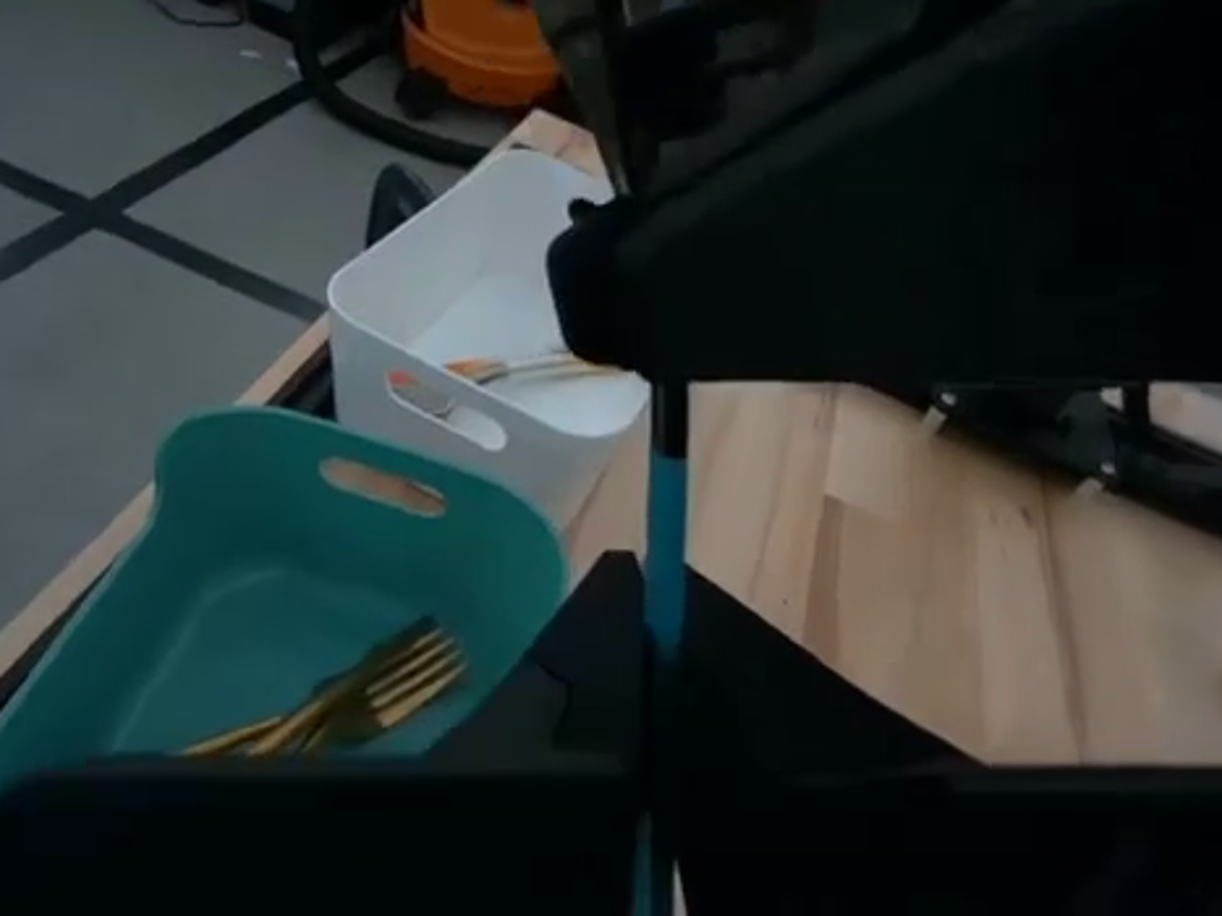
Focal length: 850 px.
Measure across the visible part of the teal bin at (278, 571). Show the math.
Real span ≈ 10.8 cm
Opposite edges: (188, 419), (242, 723)
Span in pixels = √((242 − 188)² + (723 − 419)²) = 309 px
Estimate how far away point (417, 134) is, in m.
2.21
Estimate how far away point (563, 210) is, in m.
0.47
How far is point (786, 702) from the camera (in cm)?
6.7
